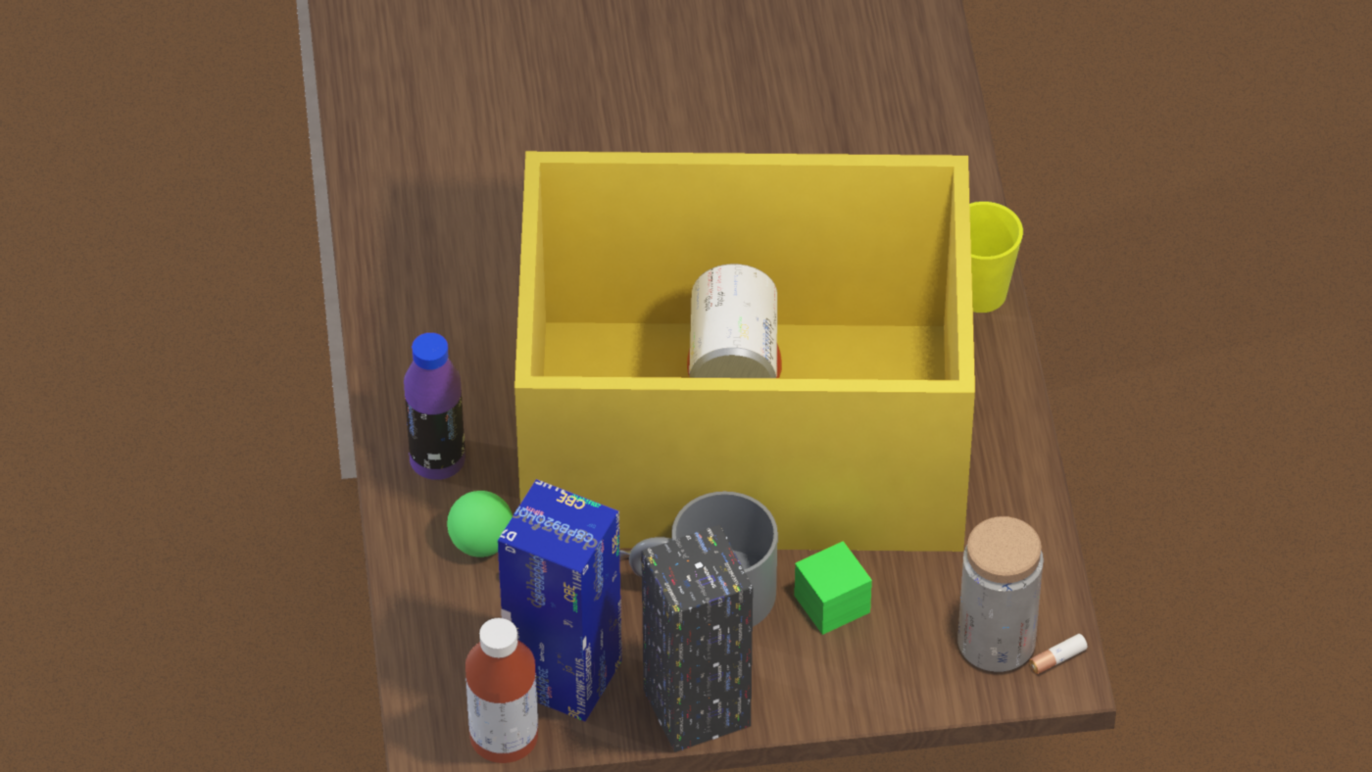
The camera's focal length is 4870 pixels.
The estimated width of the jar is 0.06 m.
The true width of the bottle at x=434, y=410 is 0.05 m.
